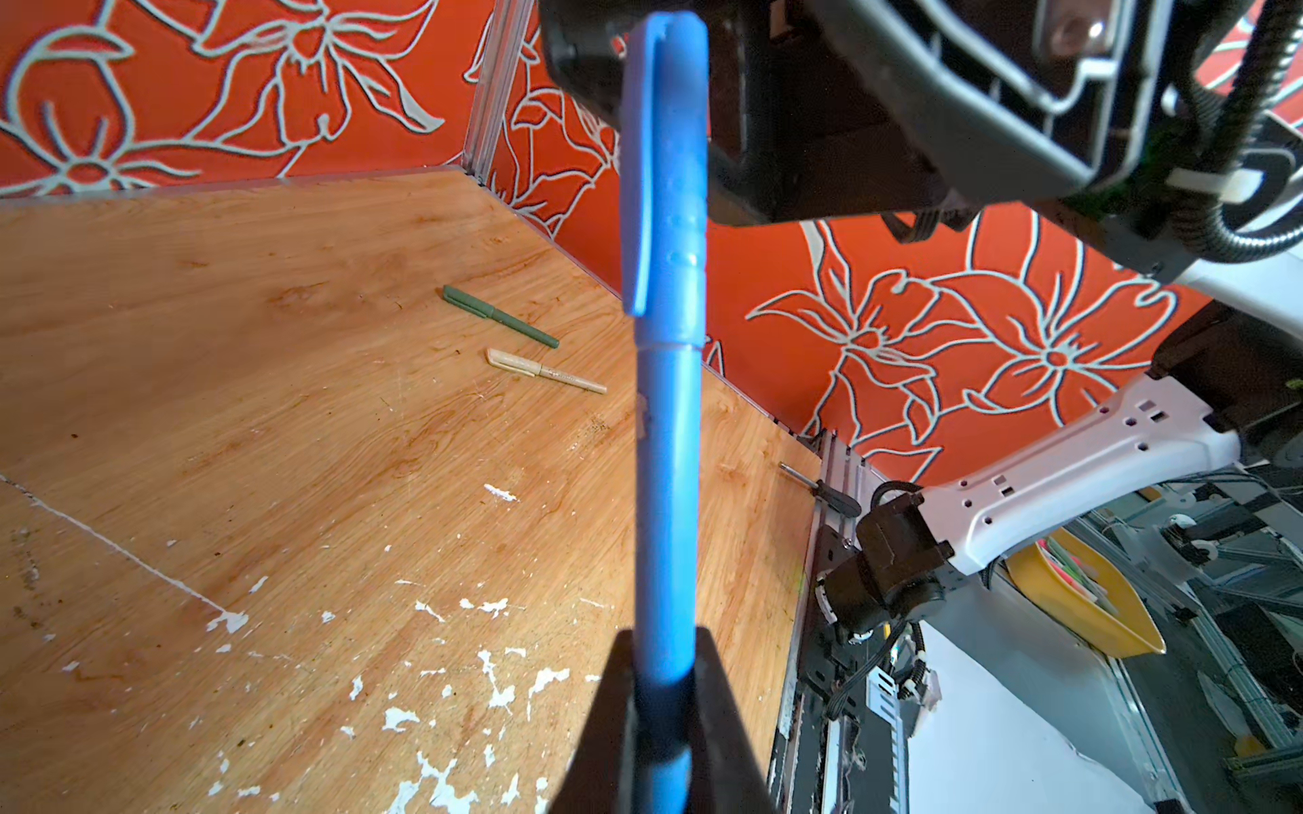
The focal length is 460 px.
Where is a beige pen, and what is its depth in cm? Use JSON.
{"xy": [499, 360], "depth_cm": 48.7}
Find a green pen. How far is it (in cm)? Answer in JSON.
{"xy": [459, 298], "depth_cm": 51.8}
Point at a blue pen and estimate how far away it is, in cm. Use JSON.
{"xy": [667, 66], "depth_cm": 7.7}
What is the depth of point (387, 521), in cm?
33.5
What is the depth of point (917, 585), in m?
0.40
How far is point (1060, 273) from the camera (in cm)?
56.1
